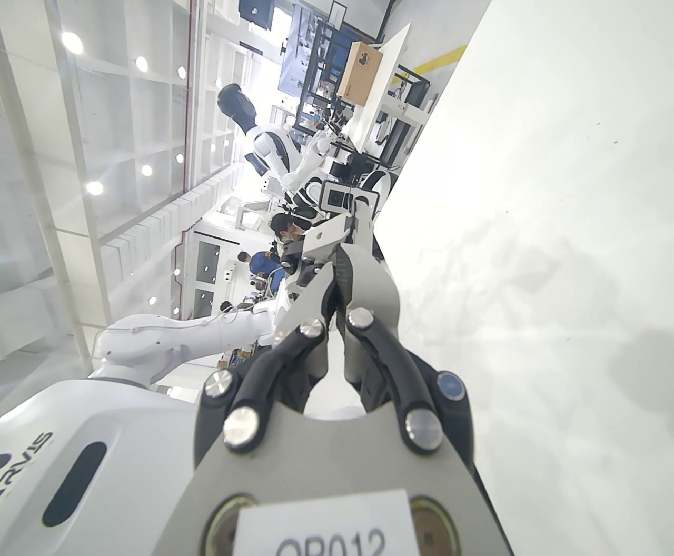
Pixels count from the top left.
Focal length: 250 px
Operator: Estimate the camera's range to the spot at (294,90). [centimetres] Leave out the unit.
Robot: 334.6
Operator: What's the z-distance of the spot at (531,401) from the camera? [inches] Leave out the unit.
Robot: 7.5
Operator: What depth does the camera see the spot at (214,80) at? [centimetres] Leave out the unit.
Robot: 474.1
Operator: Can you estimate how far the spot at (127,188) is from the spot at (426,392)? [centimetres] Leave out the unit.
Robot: 585.8
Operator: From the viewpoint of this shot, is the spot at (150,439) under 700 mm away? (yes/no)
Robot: yes
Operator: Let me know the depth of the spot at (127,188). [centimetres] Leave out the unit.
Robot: 420.7
